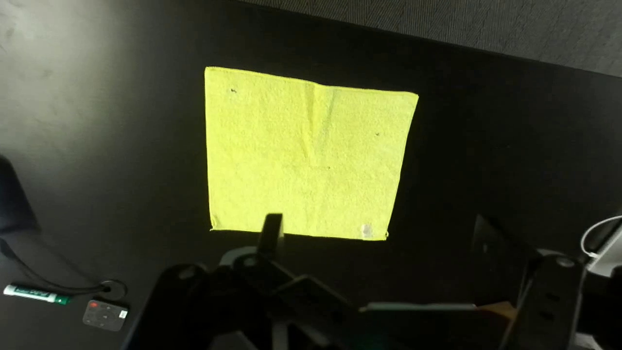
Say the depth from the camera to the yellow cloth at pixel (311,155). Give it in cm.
About 66.0 cm.

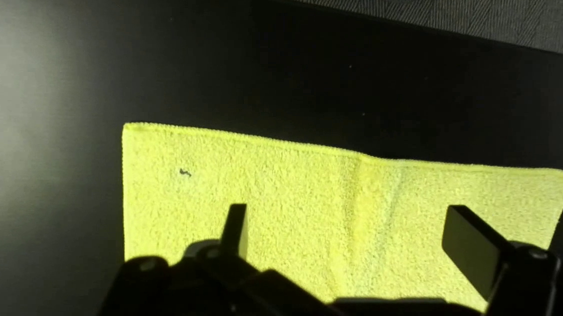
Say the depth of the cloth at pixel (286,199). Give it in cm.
About 29.3 cm.

